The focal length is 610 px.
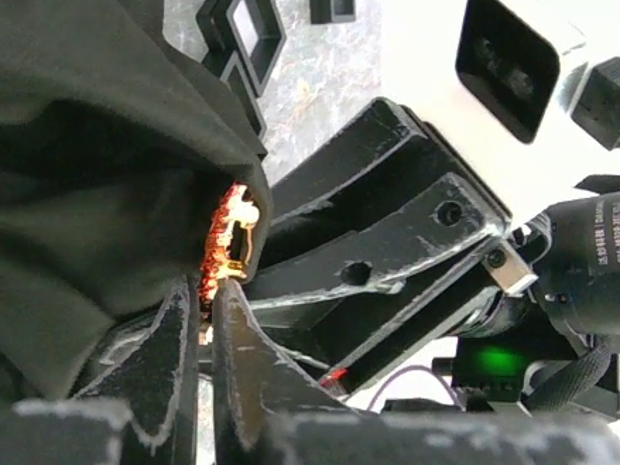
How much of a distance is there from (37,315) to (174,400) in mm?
103

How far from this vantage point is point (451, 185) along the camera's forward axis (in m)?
0.194

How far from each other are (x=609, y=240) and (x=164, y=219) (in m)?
0.169

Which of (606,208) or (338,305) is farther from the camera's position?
(606,208)

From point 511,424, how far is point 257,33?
0.440 meters

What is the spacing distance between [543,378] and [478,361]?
0.095ft

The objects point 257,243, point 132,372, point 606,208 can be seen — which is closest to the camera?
point 132,372

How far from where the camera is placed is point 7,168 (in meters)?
0.166

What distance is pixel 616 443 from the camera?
36 millimetres

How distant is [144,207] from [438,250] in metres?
0.087

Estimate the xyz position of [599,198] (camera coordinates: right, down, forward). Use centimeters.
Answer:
(11.2, -1.4, 25.8)

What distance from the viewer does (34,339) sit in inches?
6.36

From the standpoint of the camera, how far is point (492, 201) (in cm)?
20.1

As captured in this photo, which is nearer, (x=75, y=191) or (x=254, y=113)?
(x=75, y=191)

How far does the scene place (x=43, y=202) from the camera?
161 millimetres

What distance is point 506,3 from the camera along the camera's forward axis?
7.29 inches

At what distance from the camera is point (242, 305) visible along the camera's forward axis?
4.70 inches

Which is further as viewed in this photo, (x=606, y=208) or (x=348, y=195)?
(x=606, y=208)

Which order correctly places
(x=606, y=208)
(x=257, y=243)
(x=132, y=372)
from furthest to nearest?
(x=606, y=208) → (x=257, y=243) → (x=132, y=372)

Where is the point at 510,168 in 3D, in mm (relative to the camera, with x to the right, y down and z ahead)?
(64, -21, 210)

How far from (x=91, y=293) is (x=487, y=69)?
143mm

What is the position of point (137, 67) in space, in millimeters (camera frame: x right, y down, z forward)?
(-41, -39, 139)

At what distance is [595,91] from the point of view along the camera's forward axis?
7.25 inches
